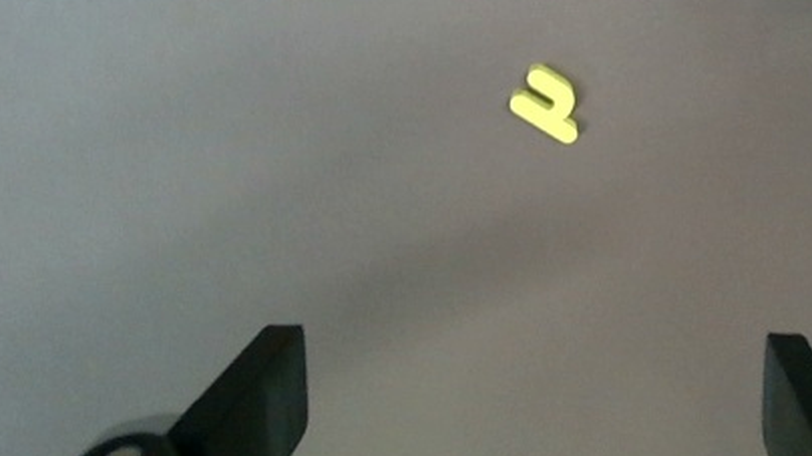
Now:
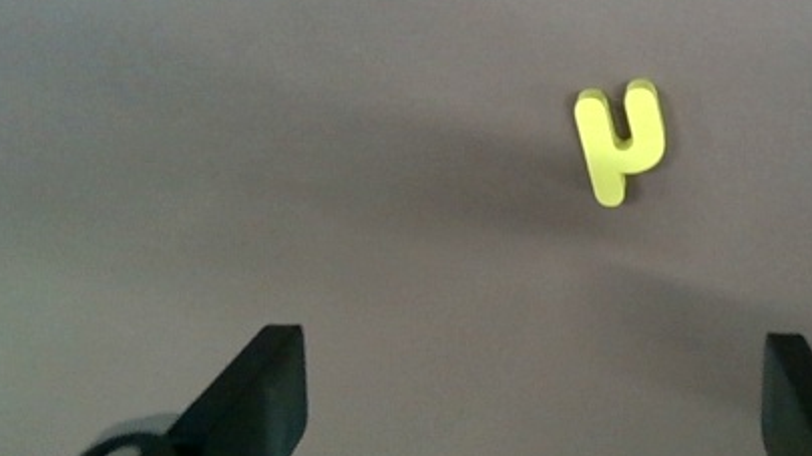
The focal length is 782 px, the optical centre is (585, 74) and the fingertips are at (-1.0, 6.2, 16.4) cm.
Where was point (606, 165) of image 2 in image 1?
[553, 122]
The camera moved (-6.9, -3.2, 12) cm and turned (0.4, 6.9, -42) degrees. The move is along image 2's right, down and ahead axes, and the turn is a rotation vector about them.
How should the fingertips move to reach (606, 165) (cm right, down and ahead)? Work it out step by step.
Match in image 1: (553, 122)
Lens distortion: small
With the camera's turn undone = (553, 122) rotated by (-0.4, -6.9, 42) degrees = (440, 60)
Disparity in x = 440 - 606 = -166 px
Pixels from centre = 440 - 585 = -145 px
Depth = (focal length * move right - pixels from centre * move ahead) / disparity = (782 * (-6.9) - (-145) * 12) / (-166) = (-5395.8 - (-1740)) / (-166) = -3655.8 / (-166) = 22.0 cm
Right of the camera = (x - centre x) * depth / focal length = (606 - 585) * 22.0 / 782 = 0.6 cm
Down from the camera = (y - centre y) * depth / focal length = (165 - 74) * 22.0 / 782 = 2.6 cm
From the fingertips = (right, down, depth) - fingertips = (0.6, 2.6, 22.0) - (-1.0, 6.2, 16.4) = (1.6, -3.6, 5.6) cm
Would the fingertips close on that exact spot? no
